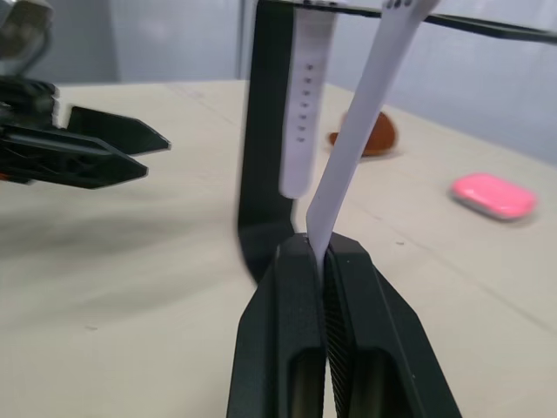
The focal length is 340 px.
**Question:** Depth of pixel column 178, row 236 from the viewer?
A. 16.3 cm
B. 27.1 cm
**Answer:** B

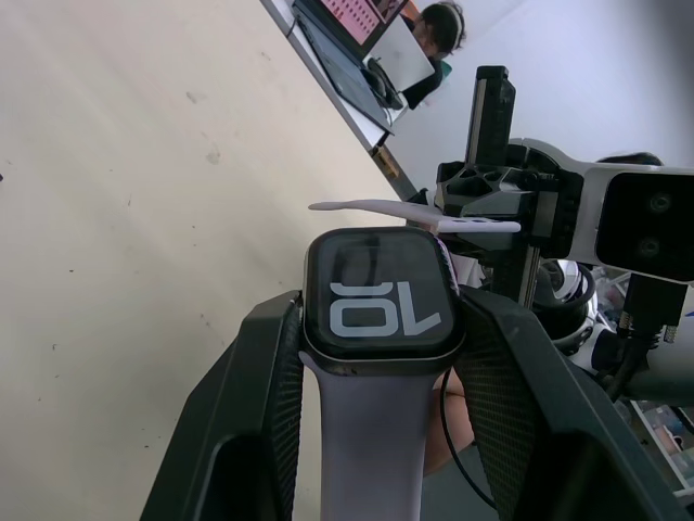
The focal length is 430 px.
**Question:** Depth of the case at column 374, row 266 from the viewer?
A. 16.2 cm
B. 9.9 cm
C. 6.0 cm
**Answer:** B

